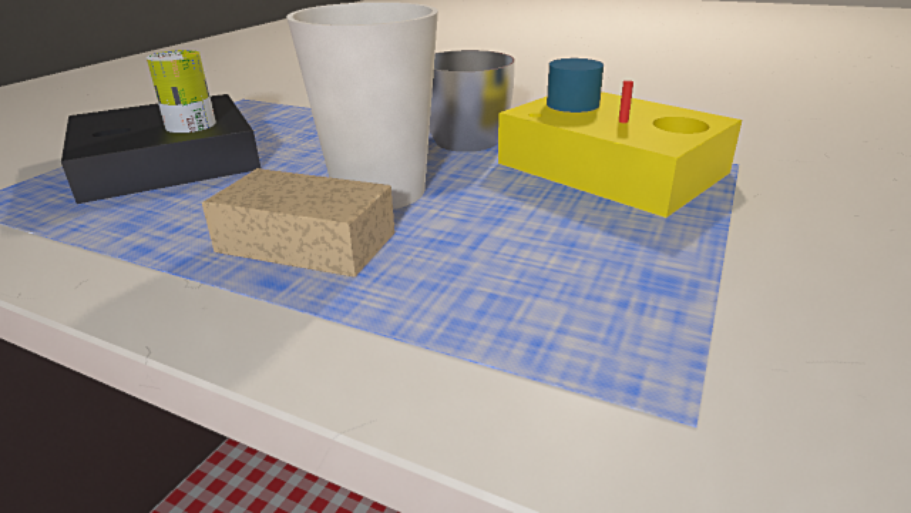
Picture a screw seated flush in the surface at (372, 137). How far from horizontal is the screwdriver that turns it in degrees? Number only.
7

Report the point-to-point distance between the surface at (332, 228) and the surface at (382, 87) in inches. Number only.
3.4

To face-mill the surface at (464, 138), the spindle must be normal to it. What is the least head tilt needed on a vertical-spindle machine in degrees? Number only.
70

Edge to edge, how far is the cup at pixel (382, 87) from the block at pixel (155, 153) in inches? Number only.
2.6

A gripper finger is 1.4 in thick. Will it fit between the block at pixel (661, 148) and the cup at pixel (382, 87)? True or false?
true

